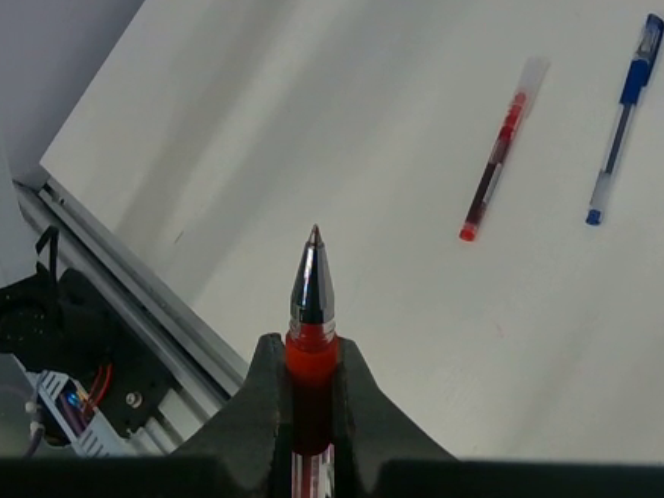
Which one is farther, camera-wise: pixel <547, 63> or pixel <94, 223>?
pixel <94, 223>
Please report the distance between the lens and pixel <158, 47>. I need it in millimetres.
672
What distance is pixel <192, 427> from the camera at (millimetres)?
480
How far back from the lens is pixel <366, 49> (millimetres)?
519
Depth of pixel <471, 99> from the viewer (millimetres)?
452
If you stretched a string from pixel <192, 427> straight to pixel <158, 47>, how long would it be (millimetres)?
427
